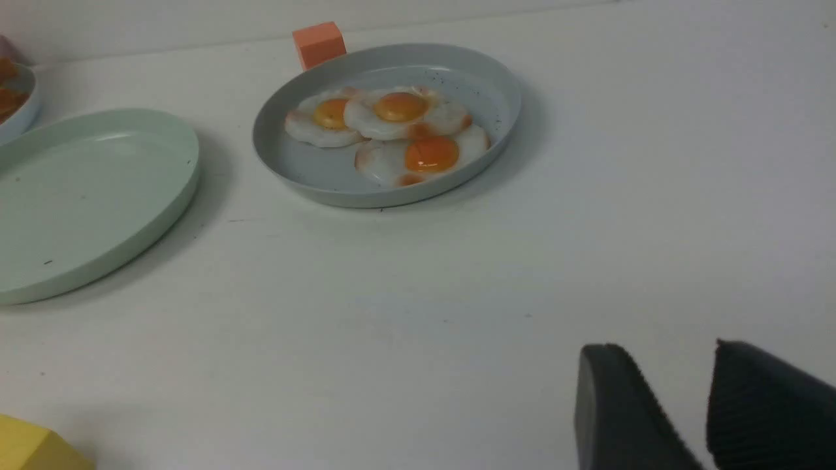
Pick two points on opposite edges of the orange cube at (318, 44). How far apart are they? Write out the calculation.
Actual size ≈ 3.9 cm
Endpoints: (298, 51), (342, 37)
Apparent size = √((342 - 298)² + (51 - 37)²) = 46 px
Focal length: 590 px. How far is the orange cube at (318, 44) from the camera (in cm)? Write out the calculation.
Depth = focal length × actual size / apparent size = 590 × 3.9 / 46 = 50.0 cm
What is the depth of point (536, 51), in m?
0.531
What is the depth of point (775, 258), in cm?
33.0
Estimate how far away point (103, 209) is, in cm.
42.3
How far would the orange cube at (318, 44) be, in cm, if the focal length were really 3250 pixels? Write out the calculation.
Depth = focal length × actual size / apparent size = 3250 × 3.9 / 46 = 275.5 cm
